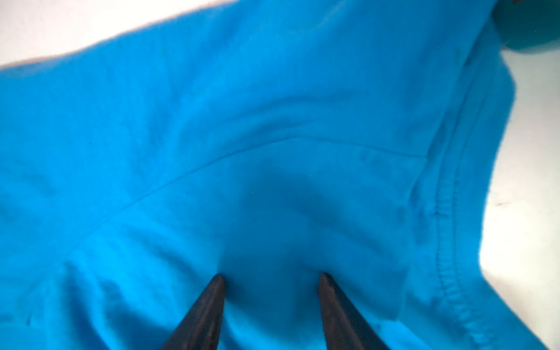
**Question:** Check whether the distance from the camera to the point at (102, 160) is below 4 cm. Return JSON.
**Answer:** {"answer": false}

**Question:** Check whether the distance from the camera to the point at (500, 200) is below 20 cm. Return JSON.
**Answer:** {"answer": true}

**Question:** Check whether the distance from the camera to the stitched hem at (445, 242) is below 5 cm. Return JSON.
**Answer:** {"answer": false}

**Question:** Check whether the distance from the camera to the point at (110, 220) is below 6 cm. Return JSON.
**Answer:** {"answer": false}

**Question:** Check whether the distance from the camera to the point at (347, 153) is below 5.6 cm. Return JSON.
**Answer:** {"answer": false}

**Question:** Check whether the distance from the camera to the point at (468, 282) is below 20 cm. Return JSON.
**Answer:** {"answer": true}

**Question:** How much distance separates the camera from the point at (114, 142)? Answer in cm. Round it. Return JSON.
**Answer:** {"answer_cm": 9}

